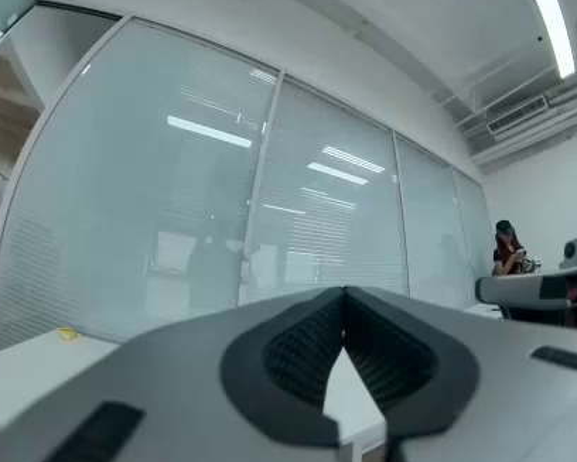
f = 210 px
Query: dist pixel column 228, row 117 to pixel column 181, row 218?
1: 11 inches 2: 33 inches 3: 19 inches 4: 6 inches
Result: 3
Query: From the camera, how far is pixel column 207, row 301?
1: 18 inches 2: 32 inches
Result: 2
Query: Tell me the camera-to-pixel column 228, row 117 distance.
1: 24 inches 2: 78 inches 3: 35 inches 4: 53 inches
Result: 3
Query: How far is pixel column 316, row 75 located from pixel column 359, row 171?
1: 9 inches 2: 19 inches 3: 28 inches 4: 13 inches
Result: 3
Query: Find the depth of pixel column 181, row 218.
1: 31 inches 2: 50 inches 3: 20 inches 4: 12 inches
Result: 1
